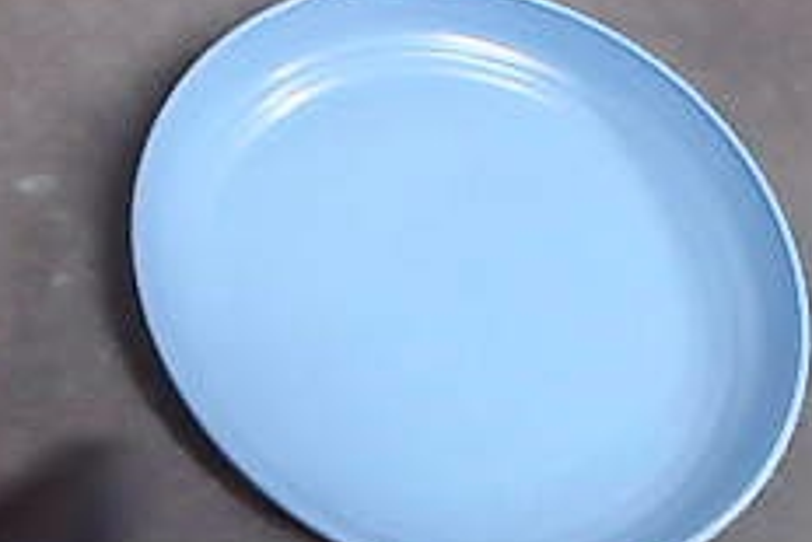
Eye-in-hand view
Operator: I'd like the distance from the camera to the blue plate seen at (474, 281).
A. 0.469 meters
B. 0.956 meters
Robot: A. 0.469 meters
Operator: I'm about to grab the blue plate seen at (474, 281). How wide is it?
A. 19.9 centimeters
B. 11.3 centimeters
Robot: A. 19.9 centimeters
